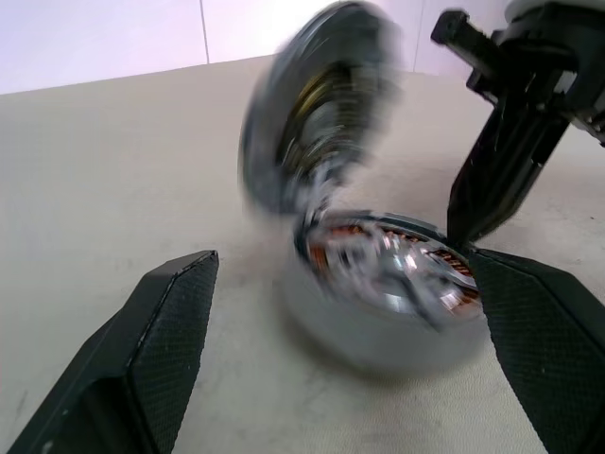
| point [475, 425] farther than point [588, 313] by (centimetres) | 6.1 |
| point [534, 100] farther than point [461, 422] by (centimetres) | 2.1 |
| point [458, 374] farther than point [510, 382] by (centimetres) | 6.1 |
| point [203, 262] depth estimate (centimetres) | 9.0 |
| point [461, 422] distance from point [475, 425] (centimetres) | 0.4 |
